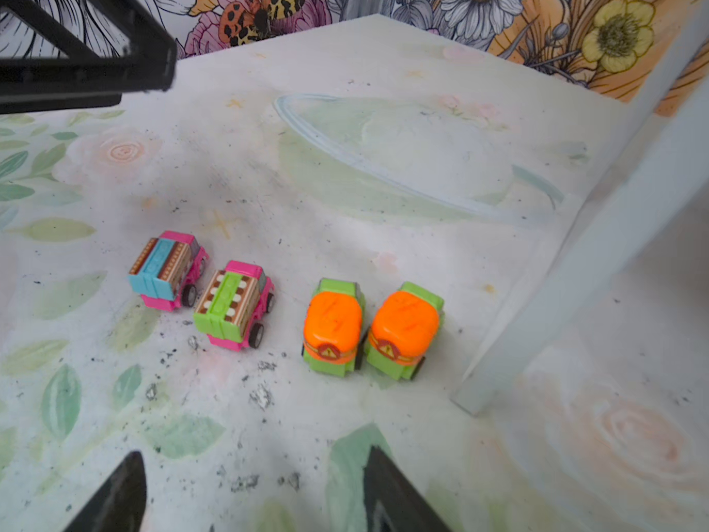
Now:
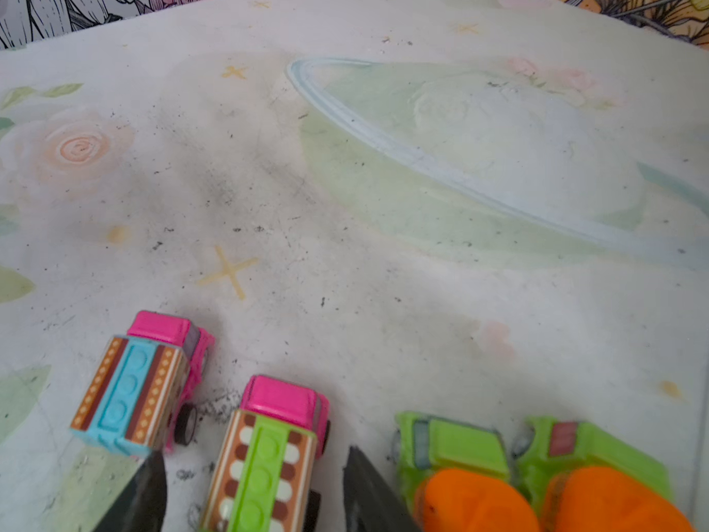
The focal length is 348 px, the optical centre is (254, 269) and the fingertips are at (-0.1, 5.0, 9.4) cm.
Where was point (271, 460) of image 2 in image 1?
[232, 286]
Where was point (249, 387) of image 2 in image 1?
[225, 266]
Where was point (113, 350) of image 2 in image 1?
[151, 243]
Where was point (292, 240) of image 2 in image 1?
[264, 207]
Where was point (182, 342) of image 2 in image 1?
[189, 242]
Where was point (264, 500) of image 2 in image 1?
[226, 301]
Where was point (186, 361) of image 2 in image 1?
[191, 255]
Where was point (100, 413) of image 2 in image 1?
[144, 266]
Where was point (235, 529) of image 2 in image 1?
[210, 311]
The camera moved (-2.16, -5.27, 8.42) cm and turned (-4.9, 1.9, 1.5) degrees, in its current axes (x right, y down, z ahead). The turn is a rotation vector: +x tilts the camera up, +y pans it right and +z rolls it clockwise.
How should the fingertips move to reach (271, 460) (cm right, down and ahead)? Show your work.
Same point in image 1: (232, 286)
Lens distortion: small
Corrected for the turn = (232, 286) rotated by (4.9, -1.9, -1.5) degrees = (220, 257)
Disparity in y = 257 − 460 = -203 px
Pixels from centre = 257 − 269 = -12 px
Depth = (focal length × move down − pixels from centre × move ahead) / disparity = (348 × (-5.27) − (-12) × 8.42) / (-203) = (-1833.96 − (-101.04)) / (-203) = -1732.92 / (-203) = 8.5 cm
Right of the camera ≈ 0.4 cm
Down from the camera ≈ 4.4 cm
From the fingertips = (right, down, depth) − fingertips = (0.4, 4.4, 8.5) − (-0.1, 5.0, 9.4) = (0.5, -0.6, -0.9) cm
Between the fingers? maybe
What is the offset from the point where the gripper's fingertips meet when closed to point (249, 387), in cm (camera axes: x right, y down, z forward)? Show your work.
Same point in image 1: (225, 266)
Lens distortion: small
Corrected for the turn = (225, 266) rotated by (4.9, -1.9, -1.5) degrees = (213, 237)
Disparity in y = 237 − 387 = -150 px
Pixels from centre = 237 − 269 = -32 px
Depth = (focal length × move down − pixels from centre × move ahead) / disparity = (348 × (-5.27) − (-32) × 8.42) / (-150) = (-1833.96 − (-269.44)) / (-150) = -1564.52 / (-150) = 10.4 cm
Right of the camera ≈ -0.2 cm
Down from the camera ≈ 3.3 cm
From the fingertips = (right, down, depth) − fingertips = (-0.2, 3.3, 10.4) − (-0.1, 5.0, 9.4) = (-0.1, -1.7, 1.0) cm
Between the fingers? no
